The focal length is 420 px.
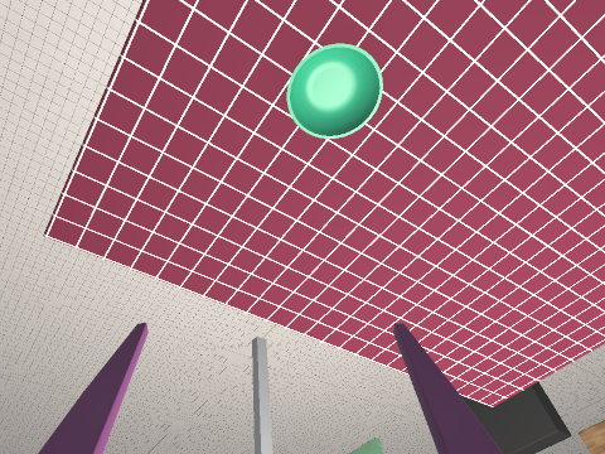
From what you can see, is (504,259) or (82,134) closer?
(504,259)

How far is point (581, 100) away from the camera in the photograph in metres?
0.452

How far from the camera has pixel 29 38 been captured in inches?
37.61

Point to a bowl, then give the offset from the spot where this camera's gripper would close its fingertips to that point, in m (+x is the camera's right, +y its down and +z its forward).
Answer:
(334, 91), offset (0.041, -0.166, 0.268)

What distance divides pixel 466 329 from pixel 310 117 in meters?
0.456

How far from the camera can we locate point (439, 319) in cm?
65.7

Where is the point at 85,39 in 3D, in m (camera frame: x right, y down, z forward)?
(-0.530, -0.456, 0.974)

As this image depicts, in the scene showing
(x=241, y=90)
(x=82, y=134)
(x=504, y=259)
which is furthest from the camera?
(x=82, y=134)

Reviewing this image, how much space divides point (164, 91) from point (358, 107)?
0.621ft

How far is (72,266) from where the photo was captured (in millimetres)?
1404

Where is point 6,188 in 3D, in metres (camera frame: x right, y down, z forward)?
(-0.892, -0.116, 1.189)

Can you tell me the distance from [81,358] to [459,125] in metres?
1.821

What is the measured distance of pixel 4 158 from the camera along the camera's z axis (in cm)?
113.0

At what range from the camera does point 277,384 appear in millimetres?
1994

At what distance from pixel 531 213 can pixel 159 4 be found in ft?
1.586

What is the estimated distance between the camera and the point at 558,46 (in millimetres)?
413

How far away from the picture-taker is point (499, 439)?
197.4cm
